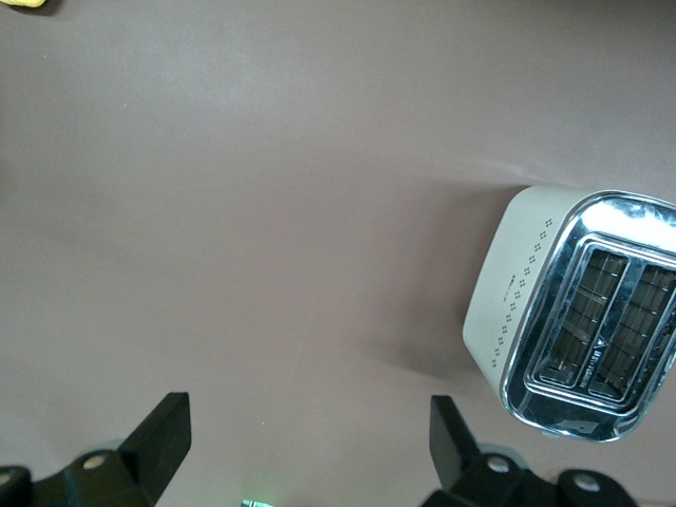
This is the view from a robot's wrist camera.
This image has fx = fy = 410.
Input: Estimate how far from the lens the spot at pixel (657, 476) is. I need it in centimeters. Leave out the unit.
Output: 61.9
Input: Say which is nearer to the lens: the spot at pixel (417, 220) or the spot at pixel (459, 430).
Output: spot at pixel (459, 430)
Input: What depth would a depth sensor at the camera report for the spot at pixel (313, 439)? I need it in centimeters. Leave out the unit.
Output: 62.8
